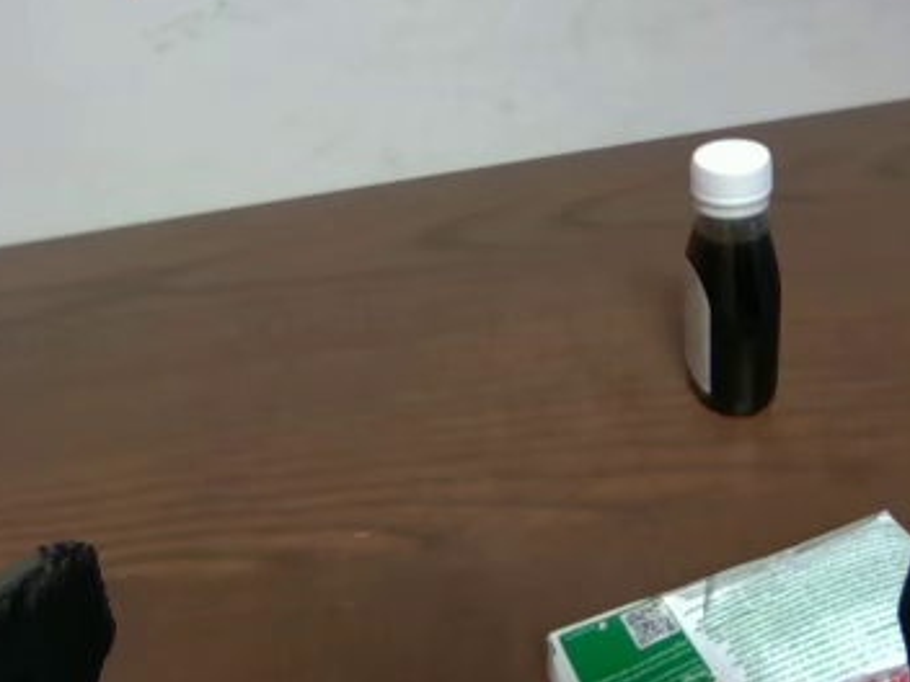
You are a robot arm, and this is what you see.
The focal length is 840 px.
If you stood opposite the camera facing the lens, which side is the bottle at pixel [732, 293] on, left or right? left
For the bottle at pixel [732, 293] to come early in a sideways sweep across the picture, which side should the sweep start on, right or left? right
